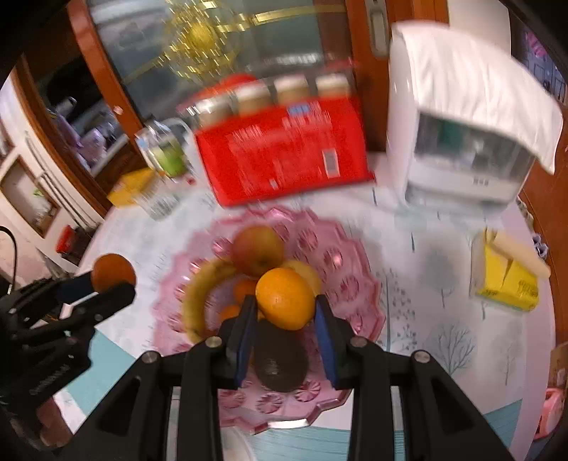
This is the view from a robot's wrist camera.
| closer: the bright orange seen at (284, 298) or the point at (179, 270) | bright orange seen at (284, 298) |
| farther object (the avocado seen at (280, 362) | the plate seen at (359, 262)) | plate |
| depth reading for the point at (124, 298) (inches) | 4.7 |
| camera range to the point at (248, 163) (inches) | 13.1 |
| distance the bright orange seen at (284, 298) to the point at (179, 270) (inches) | 8.8 |
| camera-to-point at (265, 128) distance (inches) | 11.8 |
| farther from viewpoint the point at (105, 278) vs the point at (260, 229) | point at (260, 229) |
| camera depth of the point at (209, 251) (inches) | 11.8 |
